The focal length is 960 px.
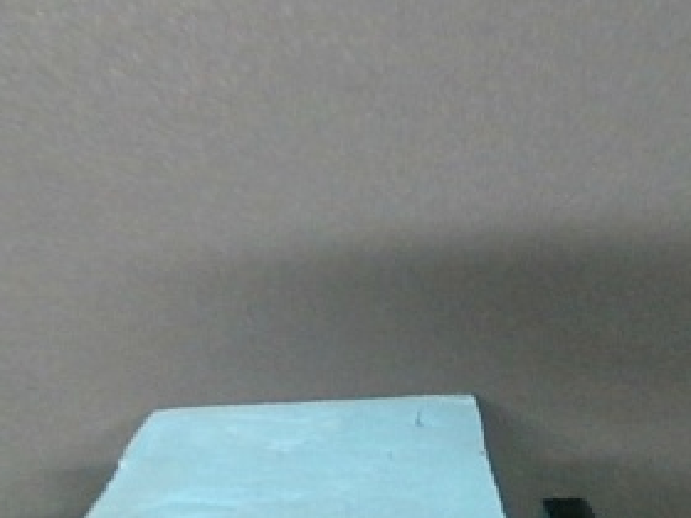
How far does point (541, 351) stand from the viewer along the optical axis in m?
0.180

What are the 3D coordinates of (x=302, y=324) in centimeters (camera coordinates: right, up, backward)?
(-0.8, -1.2, -18.0)

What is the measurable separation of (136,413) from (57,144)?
0.053m

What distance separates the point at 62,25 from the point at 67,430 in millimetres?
77

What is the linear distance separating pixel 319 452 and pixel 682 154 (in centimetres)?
8.4

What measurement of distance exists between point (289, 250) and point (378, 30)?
0.043 meters

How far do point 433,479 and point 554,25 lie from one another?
0.082m

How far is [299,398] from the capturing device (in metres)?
0.183

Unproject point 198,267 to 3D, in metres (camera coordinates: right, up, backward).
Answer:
(-0.028, -0.001, -0.179)

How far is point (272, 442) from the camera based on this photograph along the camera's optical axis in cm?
16.5

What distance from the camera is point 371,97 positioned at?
6.81 inches

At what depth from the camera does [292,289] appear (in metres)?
0.179

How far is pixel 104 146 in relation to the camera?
0.176 m

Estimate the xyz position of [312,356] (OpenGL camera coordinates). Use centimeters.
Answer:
(-0.6, -1.8, -18.1)

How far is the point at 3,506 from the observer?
188mm

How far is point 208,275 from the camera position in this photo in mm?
179

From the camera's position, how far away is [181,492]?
147 millimetres

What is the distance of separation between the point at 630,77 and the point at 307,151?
2.35 inches
